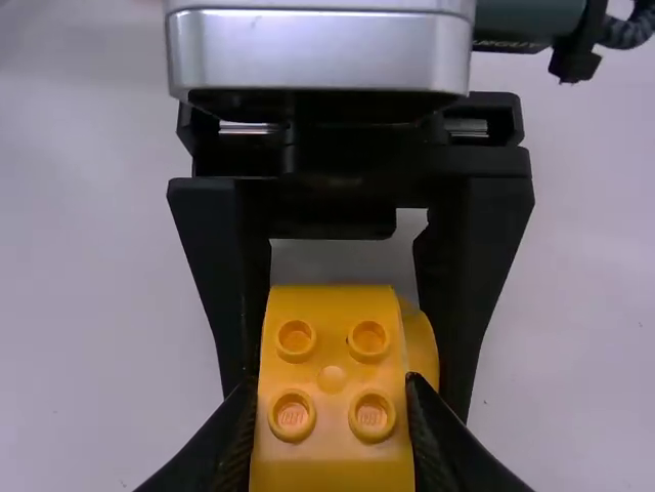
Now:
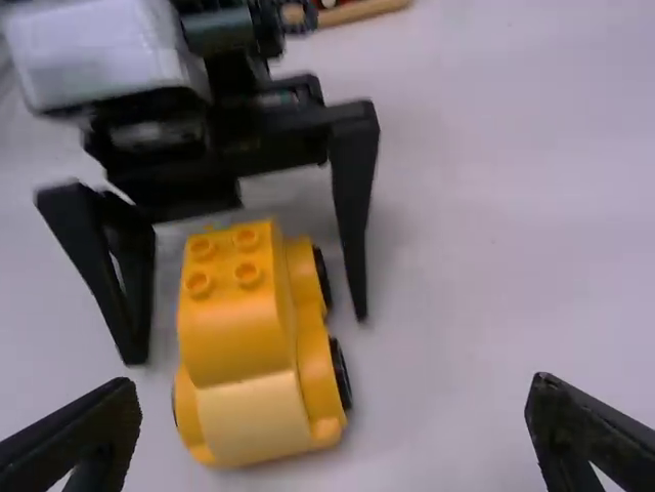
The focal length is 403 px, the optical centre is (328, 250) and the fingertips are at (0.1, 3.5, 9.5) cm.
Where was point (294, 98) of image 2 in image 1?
[483, 126]
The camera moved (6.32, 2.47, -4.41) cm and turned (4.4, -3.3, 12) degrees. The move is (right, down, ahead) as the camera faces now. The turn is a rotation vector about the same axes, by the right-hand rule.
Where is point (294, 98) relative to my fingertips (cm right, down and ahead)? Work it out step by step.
Match in image 1: (483, 126)
Lens distortion: small
Without the rotation = (483, 126) rotated by (-4.4, 3.3, -12) degrees = (480, 125)
Parallax in x = 480 − 294 = 186 px
Pixels from centre = 480 − 328 = 152 px
Depth = (focal length × move right − pixels from centre × move ahead) / parallax = (403 × 6.32 − 152 × (-4.41)) / 186 = (2546.96 − (-670.32)) / 186 = 3217.28 / 186 = 17.3 cm
Right of the camera = (x − centre x) × depth / focal length = (294 − 328) × 17.3 / 403 = -1.5 cm
Down from the camera = (y − centre y) × depth / focal length = (98 − 250) × 17.3 / 403 = -6.5 cm
Offset = (right, down, depth) − fingertips = (-1.5, -6.5, 17.3) − (0.1, 3.5, 9.5) = (-1.6, -10.0, 7.8) cm
Between the fingers? no
